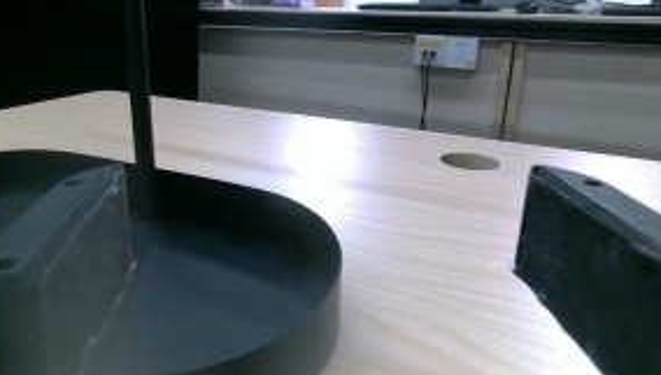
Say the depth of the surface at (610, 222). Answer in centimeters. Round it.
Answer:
About 8 cm from the camera.
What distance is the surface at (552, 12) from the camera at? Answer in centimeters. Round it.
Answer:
About 135 cm.
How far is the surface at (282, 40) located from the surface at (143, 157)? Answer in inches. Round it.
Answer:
Somewhere around 54 in.
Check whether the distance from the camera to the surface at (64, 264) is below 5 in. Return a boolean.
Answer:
True
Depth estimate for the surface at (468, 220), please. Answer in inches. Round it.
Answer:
Somewhere near 13 in.
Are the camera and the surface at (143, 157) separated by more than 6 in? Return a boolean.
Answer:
True
